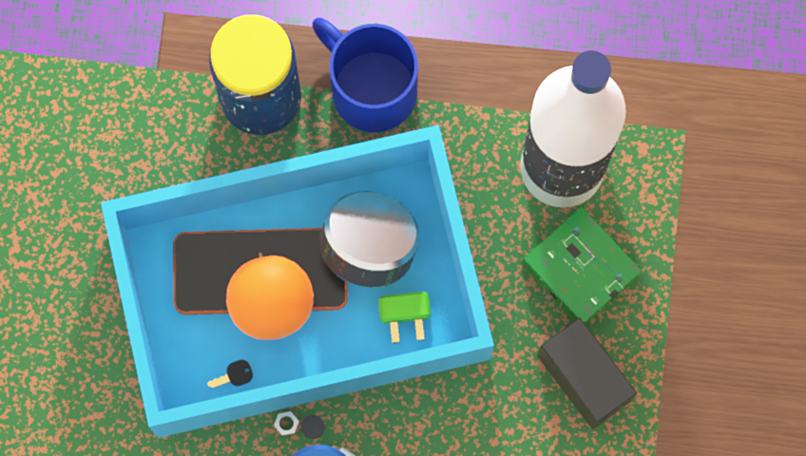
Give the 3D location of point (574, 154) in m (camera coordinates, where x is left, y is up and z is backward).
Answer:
(-0.140, 0.060, -1.756)

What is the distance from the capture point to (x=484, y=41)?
2628 mm

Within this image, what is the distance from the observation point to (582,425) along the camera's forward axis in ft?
6.214

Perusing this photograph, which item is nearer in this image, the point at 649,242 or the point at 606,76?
the point at 606,76

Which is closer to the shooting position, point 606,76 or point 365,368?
point 606,76

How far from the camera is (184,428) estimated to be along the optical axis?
1876 millimetres

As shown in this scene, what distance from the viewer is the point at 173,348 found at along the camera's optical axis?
6.250 feet

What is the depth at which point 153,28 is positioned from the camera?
2631mm

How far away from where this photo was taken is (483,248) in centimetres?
192.9

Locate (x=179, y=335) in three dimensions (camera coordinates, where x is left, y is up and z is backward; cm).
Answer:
(19.8, -9.6, -190.8)

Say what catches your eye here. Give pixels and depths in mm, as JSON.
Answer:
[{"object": "coin", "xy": [313, 427], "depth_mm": 1891}, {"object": "charger", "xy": [405, 312], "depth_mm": 1896}]

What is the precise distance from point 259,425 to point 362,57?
0.348 m

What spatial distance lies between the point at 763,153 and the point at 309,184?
16.21 inches

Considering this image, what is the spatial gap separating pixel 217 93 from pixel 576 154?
349 mm

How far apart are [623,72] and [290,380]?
41.4cm

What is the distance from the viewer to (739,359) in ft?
6.259

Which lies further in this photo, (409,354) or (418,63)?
(418,63)

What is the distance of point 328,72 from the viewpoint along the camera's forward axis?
1965 mm
